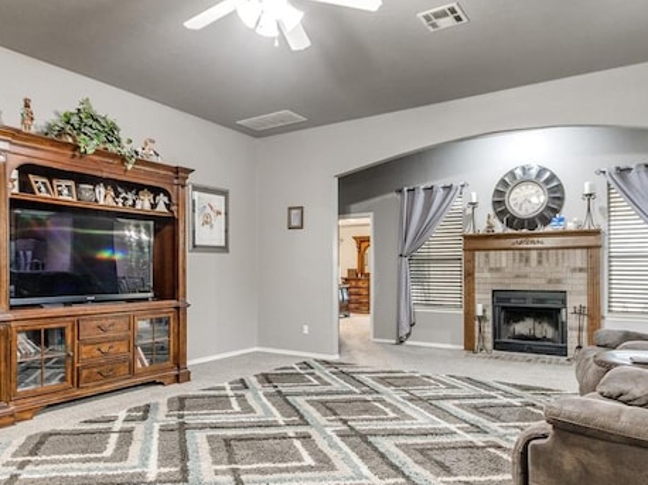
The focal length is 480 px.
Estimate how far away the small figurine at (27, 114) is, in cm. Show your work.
Edge pixels: (27, 97), (27, 131)
True span: about 25.9 cm
Span in pixels = 131 - 97 = 34 px
Depth = focal length * true span / span in pixels = 480 * 25.9 / 34 = 365.6 cm
